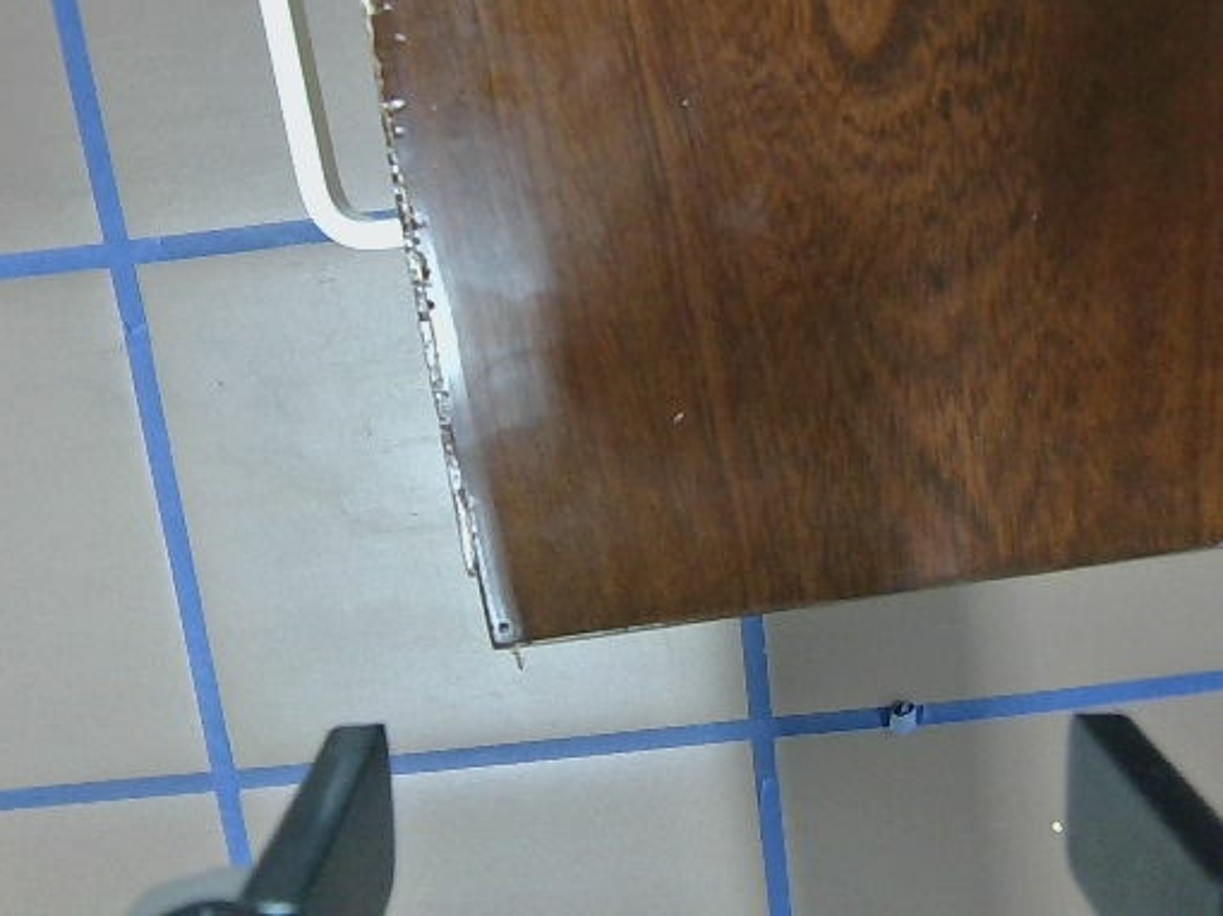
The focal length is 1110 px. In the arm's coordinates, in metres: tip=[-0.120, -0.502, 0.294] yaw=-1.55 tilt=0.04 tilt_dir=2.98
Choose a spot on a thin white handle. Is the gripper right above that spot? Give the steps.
Thin white handle: at (348, 226)
Going straight down, the gripper lands at: (695, 538)
Offset right in the image ≈ -0.087 m
Offset up in the image ≈ 0.070 m
Image right, in the arm's axes = (cos(yaw), sin(yaw)) = (cos(-1.55), sin(-1.55)) = (0.021, -1.000)
Image up, in the arm's axes = (-sin(yaw), cos(yaw)) = (1.000, 0.021)
Move = offset right · image right + offset up · image up = -0.087 · (0.021, -1.000) + 0.070 · (1.000, 0.021) = (0.068, 0.088) m
New position = tip + move = (-0.120, -0.502) + (0.068, 0.088) = (-0.052, -0.414) m
Distance to move = √(0.068² + 0.088²) = 0.111 m
Lined up (within 0.02 m)? 0.111 ≥ 0.02, so no
